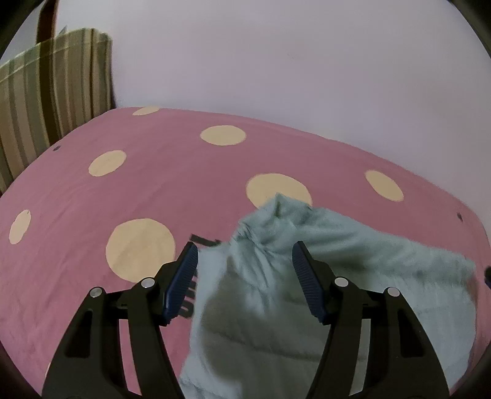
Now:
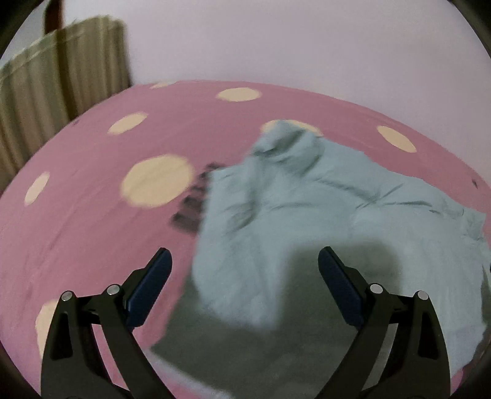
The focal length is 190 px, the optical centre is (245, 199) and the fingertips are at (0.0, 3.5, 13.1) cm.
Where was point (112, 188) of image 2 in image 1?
[98, 250]
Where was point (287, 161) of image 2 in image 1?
[276, 245]
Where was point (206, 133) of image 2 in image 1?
[189, 193]
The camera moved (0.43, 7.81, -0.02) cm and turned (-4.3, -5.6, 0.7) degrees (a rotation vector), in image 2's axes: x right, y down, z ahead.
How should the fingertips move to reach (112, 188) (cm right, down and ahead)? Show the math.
Same point in image 1: (98, 250)
Lens distortion: too large to triangulate
Depth by eye ≈ 22.0 cm
Right of the camera ≈ -18.9 cm
Down from the camera ≈ -1.6 cm
From the fingertips = (right, down, depth) - fingertips = (-18.9, -1.6, 22.0) - (0.0, 3.5, 13.1) = (-18.9, -5.1, 8.9) cm
If I closed now, would that point be between the fingertips? no
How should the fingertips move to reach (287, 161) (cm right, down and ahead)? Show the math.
Same point in image 1: (276, 245)
Lens distortion: small
Corrected for the turn = (276, 245) rotated by (4.3, 5.6, -0.7) degrees = (295, 230)
Disparity in y = 230 - 161 = 69 px
Pixels from centre = 230 - 199 = 31 px
Depth = (focal length × move down - pixels from centre × move ahead) / disparity = (190 × 7.81 - 31 × (-0.02)) / 69 = (1483.9 - (-0.62)) / 69 = 1484.52 / 69 = 21.5 cm
Right of the camera ≈ 4.9 cm
Down from the camera ≈ -4.4 cm
From the fingertips = (right, down, depth) - fingertips = (4.9, -4.4, 21.5) - (0.0, 3.5, 13.1) = (4.9, -7.9, 8.4) cm
If I closed now, would that point be between the fingertips? no
